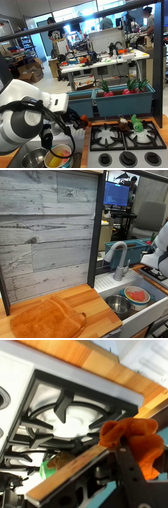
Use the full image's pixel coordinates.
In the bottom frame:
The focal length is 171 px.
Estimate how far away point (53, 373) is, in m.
0.168
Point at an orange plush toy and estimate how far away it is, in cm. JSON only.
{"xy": [144, 442], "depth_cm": 13.4}
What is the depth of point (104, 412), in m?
0.213
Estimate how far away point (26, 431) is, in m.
0.233
